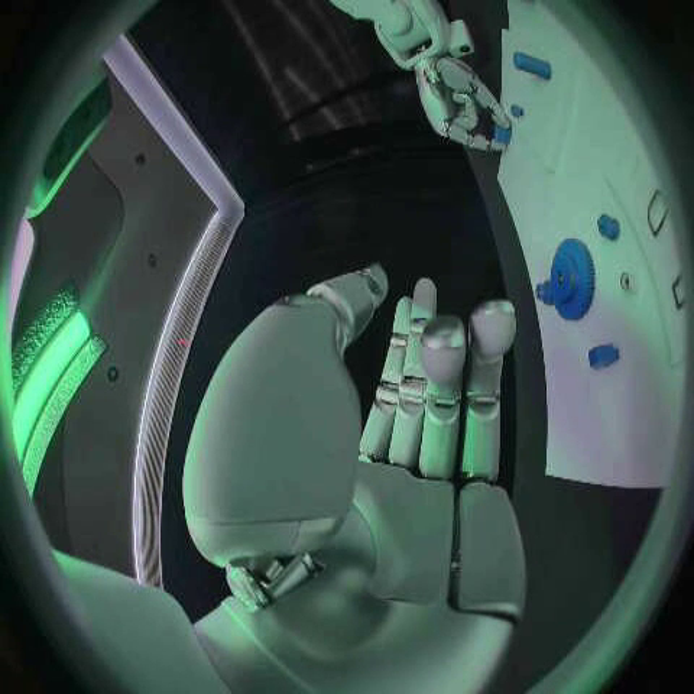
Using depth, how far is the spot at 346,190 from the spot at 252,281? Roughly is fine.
691 millimetres

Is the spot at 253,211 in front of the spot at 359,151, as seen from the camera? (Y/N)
N

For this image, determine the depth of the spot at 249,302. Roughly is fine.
970 millimetres

